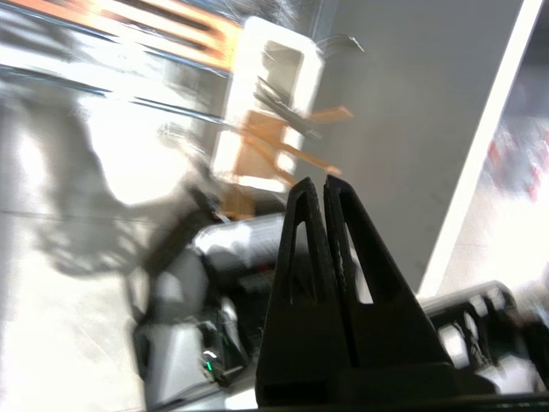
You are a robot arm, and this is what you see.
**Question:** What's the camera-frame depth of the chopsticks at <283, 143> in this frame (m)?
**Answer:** Around 0.473 metres.

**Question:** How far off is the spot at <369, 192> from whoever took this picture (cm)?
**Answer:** Maybe 37.6 centimetres.

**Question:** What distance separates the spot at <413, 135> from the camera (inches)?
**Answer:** 13.0 inches or so.

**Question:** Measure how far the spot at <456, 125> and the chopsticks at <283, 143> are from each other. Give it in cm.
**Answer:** Somewhere around 22.7 centimetres.

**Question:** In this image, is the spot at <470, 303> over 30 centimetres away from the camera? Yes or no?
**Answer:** yes

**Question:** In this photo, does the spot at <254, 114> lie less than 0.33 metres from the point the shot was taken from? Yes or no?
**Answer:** no

